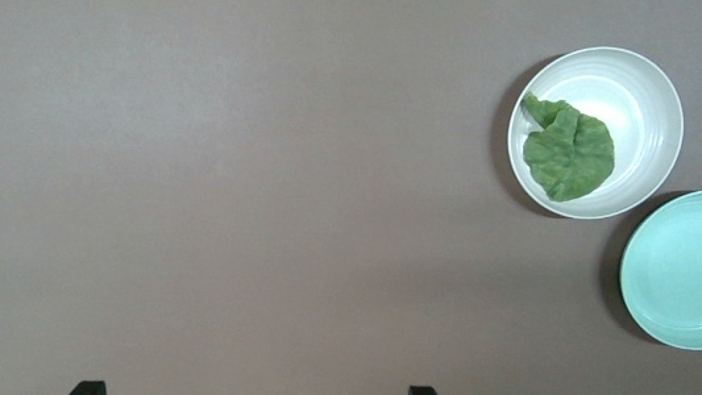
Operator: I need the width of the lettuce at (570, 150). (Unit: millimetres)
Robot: About 104 millimeters, judging by the image.
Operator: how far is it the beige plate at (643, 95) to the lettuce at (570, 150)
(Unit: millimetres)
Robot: The distance is about 102 millimeters.
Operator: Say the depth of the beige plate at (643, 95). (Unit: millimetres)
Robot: 589 millimeters, roughly.
